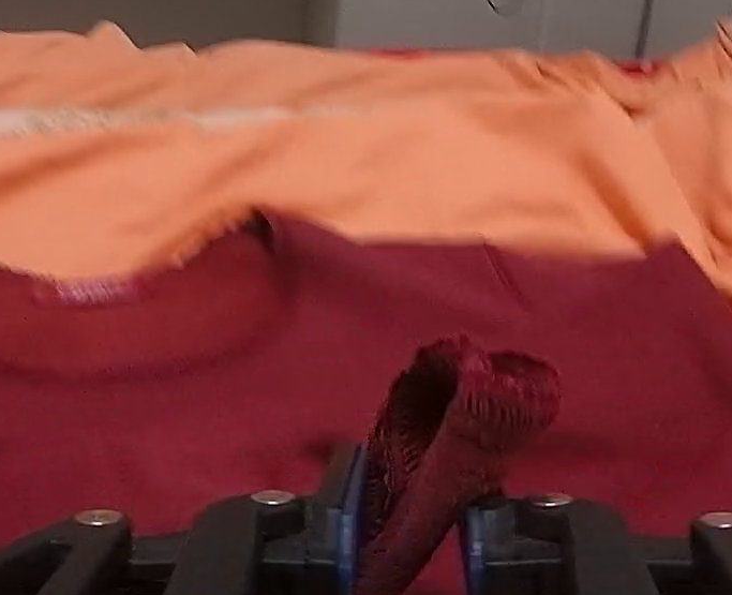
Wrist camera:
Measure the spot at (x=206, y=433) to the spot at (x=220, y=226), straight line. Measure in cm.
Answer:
About 13.8 cm.
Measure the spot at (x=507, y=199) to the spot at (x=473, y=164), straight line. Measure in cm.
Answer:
About 4.8 cm.
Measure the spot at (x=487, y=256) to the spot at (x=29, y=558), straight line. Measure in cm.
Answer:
About 27.9 cm.
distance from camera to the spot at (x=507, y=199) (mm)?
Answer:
About 445 mm.
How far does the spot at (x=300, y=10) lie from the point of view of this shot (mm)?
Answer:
About 2070 mm.
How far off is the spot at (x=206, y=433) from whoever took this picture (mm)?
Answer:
About 254 mm.
